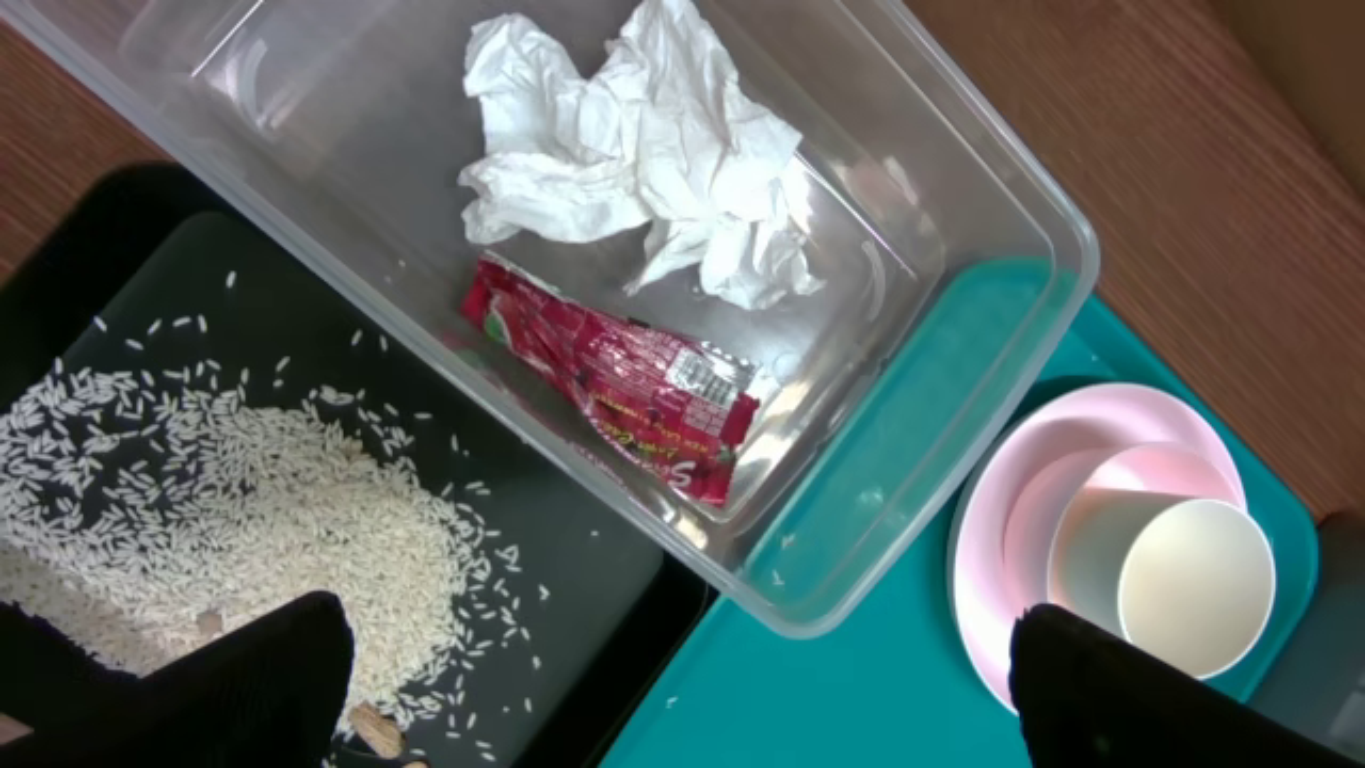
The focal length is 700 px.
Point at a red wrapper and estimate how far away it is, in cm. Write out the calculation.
Location: (655, 387)
Endpoints: (464, 303), (741, 441)
Apparent size = sqrt((741 - 464)^2 + (441 - 303)^2) = 309 px
Actual size ≈ 13.1 cm
Distance = focal length * actual size / apparent size = 700 * 13.1 / 309 = 29.7 cm
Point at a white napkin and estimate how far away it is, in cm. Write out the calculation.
Location: (628, 148)
Endpoints: (489, 154), (792, 154)
Apparent size = 792 - 489 = 303 px
Actual size ≈ 11.8 cm
Distance = focal length * actual size / apparent size = 700 * 11.8 / 303 = 27.3 cm
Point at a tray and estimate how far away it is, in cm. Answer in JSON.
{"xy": [864, 696], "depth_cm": 35.5}
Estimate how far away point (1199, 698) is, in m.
0.07
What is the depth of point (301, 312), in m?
0.28
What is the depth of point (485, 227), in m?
0.28
